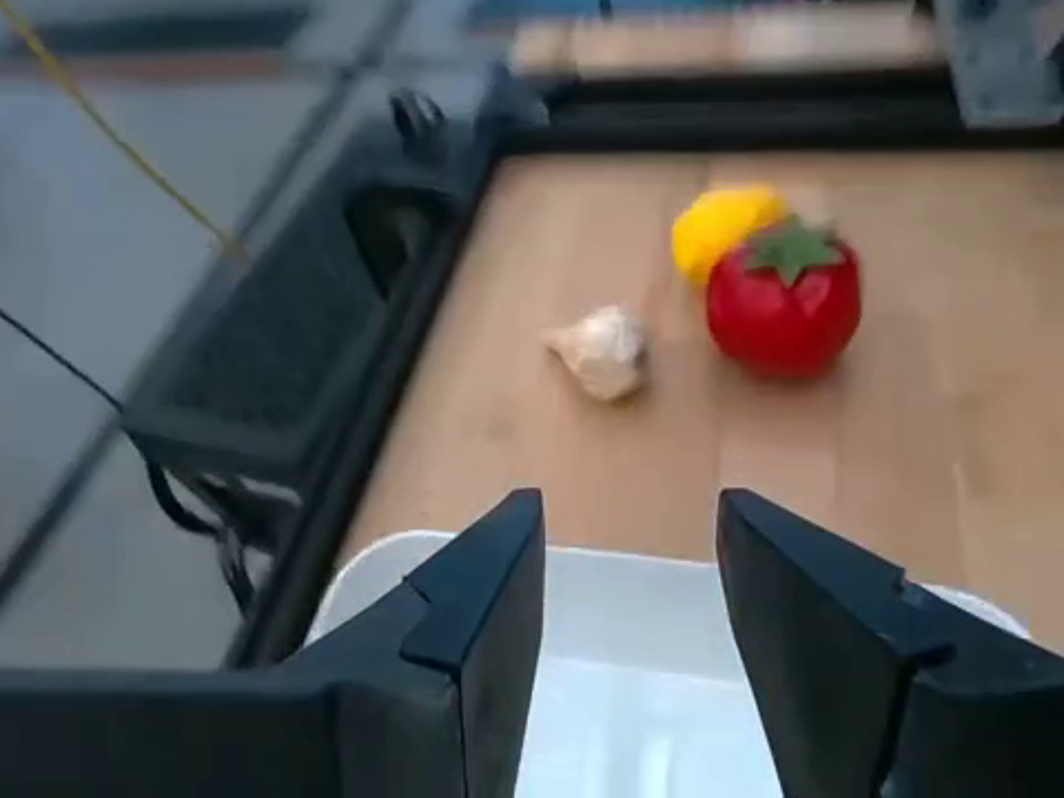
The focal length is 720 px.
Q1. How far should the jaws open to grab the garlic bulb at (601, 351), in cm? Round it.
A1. 4 centimetres

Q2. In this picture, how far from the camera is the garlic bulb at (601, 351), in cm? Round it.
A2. 33 centimetres

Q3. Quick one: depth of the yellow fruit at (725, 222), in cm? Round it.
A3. 33 centimetres

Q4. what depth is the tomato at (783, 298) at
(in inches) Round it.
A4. 12 inches

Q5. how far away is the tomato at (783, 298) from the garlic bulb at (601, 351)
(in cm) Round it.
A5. 8 centimetres

